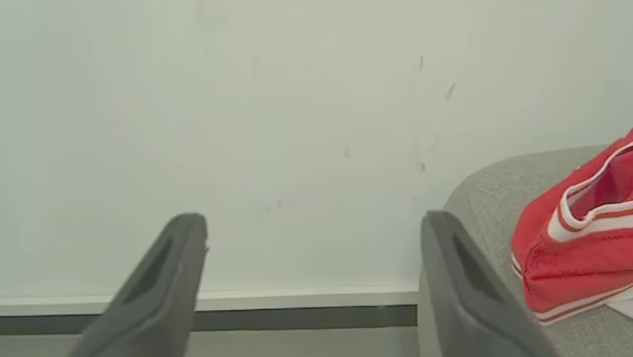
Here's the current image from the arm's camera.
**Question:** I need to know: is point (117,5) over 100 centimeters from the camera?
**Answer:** no

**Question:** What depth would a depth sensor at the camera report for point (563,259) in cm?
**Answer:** approx. 28.0 centimeters

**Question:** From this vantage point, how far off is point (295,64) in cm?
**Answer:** approx. 60.1 centimeters

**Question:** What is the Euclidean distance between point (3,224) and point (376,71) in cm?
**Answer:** approx. 53.2 centimeters

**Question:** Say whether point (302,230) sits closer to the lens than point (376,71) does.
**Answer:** no

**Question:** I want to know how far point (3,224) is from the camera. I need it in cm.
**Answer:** approx. 72.3 centimeters

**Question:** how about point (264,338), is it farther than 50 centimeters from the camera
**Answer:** yes

